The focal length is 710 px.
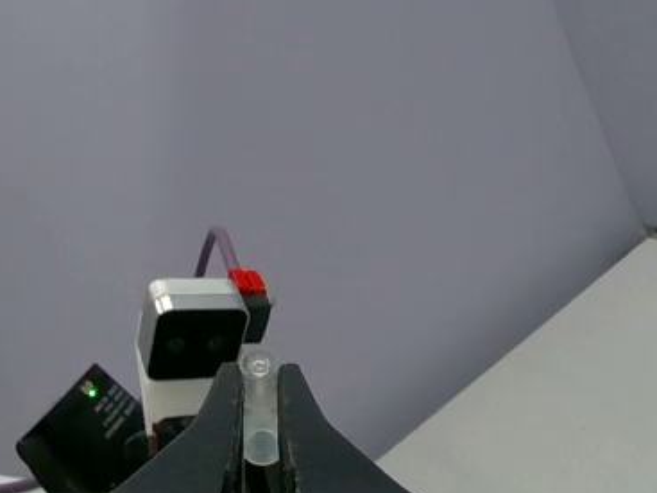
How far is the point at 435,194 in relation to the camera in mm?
882

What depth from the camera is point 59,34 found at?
68.6 cm

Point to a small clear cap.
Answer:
[260,420]

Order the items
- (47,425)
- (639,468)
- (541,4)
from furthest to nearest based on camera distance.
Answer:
(541,4)
(639,468)
(47,425)

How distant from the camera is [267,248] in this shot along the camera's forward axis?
2.640 feet

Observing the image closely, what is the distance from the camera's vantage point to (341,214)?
0.83 meters

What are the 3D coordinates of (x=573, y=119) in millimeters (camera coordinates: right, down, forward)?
(319, -165, 958)

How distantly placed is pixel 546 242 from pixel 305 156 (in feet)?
1.19

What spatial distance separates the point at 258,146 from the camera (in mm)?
781

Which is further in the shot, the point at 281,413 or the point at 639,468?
the point at 639,468

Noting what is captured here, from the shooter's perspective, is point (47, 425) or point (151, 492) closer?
point (151, 492)

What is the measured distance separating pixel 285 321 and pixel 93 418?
0.47m

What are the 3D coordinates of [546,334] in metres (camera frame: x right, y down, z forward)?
(0.267, 0.109, 0.883)

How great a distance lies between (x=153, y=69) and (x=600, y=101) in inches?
22.86

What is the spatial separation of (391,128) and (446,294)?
0.22m

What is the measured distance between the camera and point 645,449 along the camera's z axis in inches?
25.46

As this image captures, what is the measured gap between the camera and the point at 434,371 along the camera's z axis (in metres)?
0.90

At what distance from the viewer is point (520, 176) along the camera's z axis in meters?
0.93
